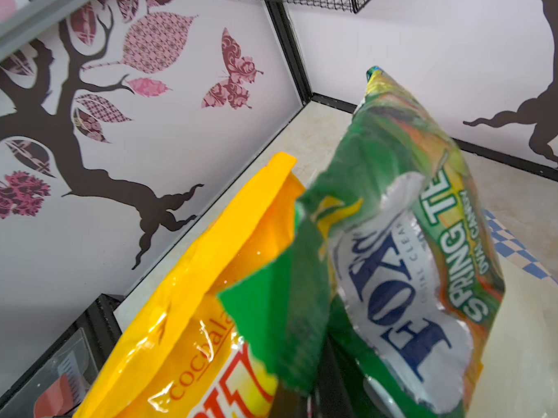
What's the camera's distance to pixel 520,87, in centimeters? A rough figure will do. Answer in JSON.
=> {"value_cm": 41}
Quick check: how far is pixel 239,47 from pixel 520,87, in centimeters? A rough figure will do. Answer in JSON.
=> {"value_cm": 58}
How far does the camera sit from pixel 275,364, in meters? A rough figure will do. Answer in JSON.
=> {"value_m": 0.06}
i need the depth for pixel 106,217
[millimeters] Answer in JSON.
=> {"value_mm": 652}
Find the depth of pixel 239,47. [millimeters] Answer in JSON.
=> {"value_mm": 655}
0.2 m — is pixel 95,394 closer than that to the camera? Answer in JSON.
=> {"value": true}
